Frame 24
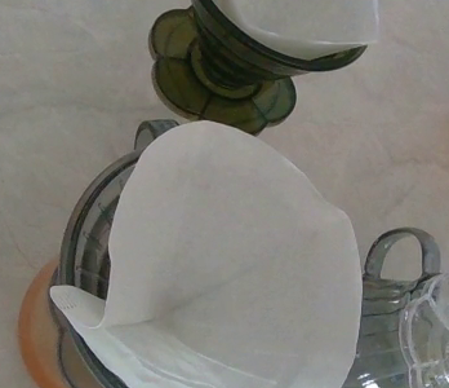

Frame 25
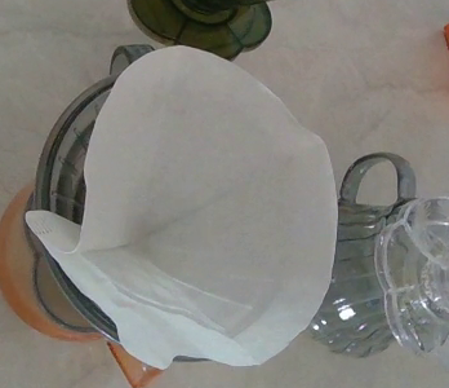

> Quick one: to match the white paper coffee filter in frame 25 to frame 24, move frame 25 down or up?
down
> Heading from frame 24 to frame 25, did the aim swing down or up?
down
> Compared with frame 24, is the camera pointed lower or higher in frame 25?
lower
